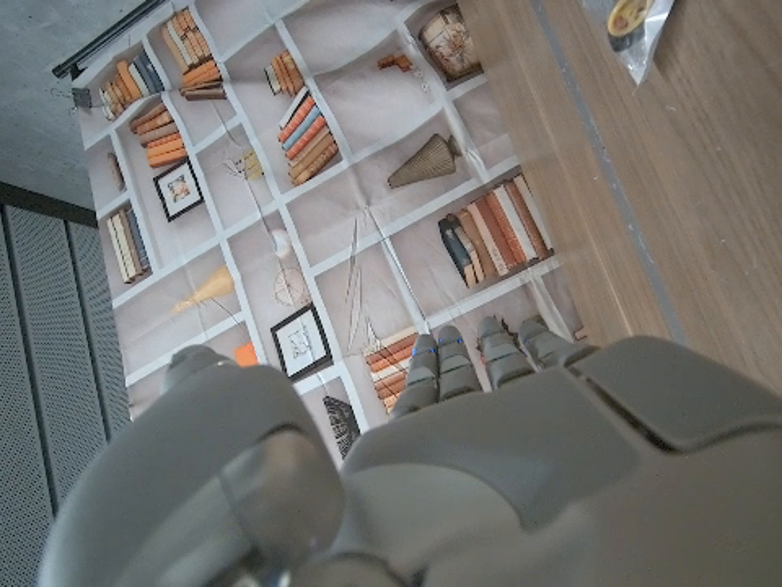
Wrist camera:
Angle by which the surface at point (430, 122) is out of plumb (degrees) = 8
